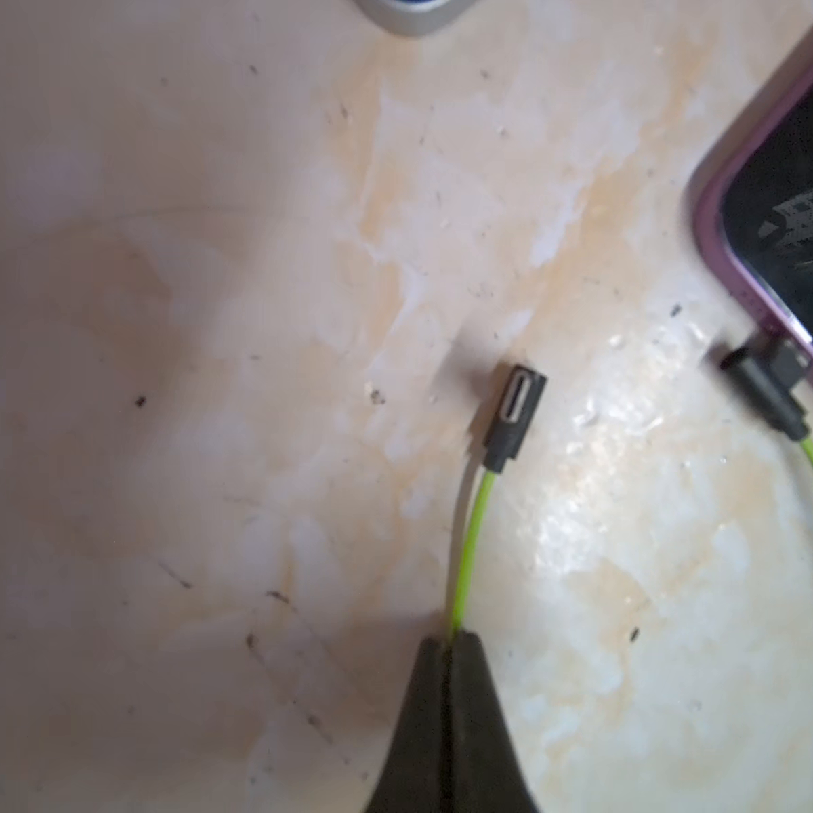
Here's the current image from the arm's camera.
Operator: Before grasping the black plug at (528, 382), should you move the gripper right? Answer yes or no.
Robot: Yes.
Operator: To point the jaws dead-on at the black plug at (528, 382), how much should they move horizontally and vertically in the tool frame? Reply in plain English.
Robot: In the tool frame, pointing the fingers straight at the black plug at (528, 382) calls for a shift of 1.6 centimeters to the right and 5.1 centimeters up.
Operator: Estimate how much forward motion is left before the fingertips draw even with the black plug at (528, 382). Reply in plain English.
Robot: Projected onto the approach axis, the distance from the fingertips to the black plug at (528, 382) comes to 1.8 centimeters.
